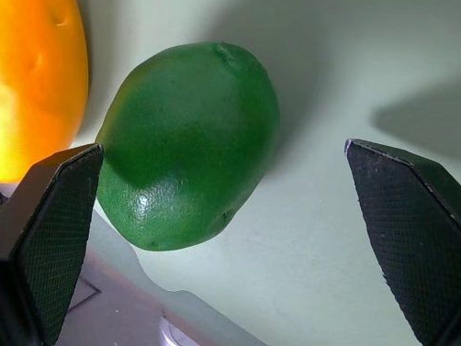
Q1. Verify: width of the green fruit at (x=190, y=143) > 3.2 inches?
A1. nope

